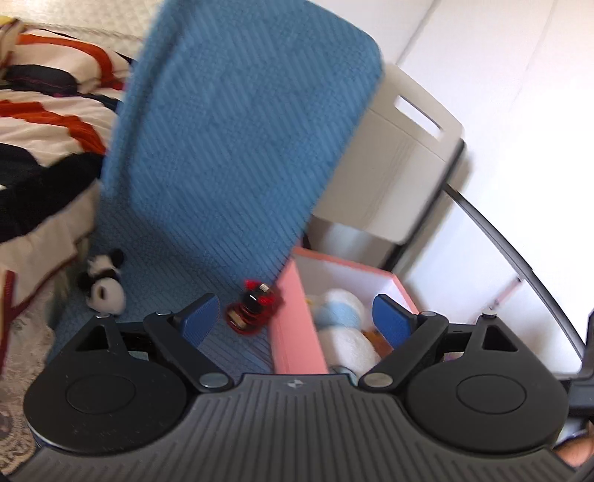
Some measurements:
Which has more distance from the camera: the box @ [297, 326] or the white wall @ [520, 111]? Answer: The white wall
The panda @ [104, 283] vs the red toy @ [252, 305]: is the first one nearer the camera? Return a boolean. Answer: True
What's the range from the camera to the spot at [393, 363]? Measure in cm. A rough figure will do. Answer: 7 centimeters
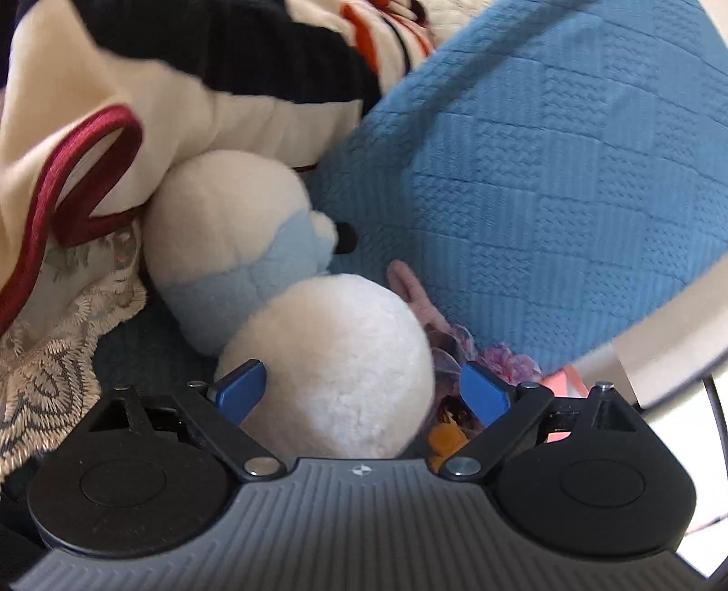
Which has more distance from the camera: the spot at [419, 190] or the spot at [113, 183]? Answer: The spot at [419, 190]
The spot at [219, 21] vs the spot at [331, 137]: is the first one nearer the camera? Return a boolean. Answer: True
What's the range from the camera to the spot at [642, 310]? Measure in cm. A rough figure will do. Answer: 27 centimeters
